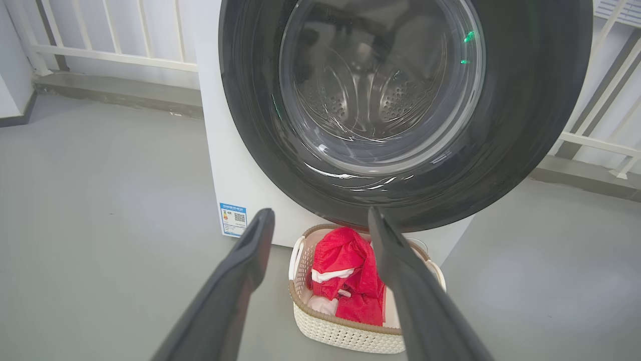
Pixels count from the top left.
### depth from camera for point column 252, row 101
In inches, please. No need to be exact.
approximately 17 inches

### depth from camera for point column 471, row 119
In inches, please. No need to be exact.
approximately 15 inches

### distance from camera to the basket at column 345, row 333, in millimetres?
approximately 416 millimetres

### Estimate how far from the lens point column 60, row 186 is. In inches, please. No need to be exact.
approximately 32 inches

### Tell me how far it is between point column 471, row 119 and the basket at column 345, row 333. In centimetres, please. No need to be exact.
approximately 41 centimetres

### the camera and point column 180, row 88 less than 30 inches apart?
no

